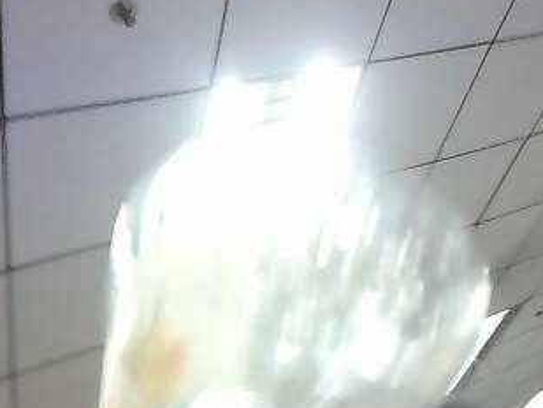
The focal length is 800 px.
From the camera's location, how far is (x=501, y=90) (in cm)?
297.4

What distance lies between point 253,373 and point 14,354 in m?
2.469

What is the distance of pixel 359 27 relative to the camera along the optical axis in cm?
230.5

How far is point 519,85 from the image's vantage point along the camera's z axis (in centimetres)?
300.5

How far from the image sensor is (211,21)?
1.990 m

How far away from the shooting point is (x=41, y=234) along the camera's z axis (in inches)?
85.13

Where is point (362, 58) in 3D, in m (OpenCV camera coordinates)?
(0.273, -0.430, 2.400)

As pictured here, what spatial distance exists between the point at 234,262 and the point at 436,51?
8.454ft

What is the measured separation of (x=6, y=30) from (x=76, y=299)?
0.944 meters

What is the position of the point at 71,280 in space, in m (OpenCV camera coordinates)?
(-0.579, 0.223, 2.343)

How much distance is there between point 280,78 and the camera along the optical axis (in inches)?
89.30

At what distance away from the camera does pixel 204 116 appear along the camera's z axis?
86.18 inches

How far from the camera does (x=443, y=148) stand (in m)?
3.025

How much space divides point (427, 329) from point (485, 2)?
2.609m

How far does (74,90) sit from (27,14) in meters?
0.230

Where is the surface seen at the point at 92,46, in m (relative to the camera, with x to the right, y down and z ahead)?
(-0.400, -0.351, 1.858)

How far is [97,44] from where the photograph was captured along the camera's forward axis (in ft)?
6.112

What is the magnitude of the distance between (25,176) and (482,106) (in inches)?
67.75
